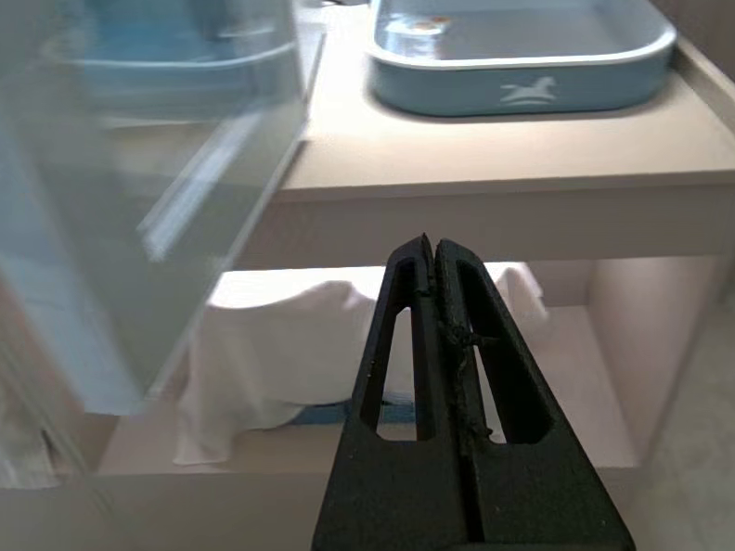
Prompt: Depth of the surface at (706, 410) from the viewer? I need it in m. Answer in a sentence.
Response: The camera sees the surface at (706, 410) at a depth of 1.381 meters.

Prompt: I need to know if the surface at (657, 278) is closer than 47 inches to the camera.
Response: yes

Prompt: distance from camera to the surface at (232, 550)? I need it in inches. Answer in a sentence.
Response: The camera is separated from the surface at (232, 550) by 42.4 inches.

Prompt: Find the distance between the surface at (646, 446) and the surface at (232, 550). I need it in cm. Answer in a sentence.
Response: The distance of the surface at (646, 446) from the surface at (232, 550) is about 72.8 centimeters.

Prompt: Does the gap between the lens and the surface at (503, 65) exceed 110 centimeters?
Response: no

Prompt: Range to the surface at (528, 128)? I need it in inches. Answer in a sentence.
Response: From the lens, the surface at (528, 128) is about 24.5 inches away.

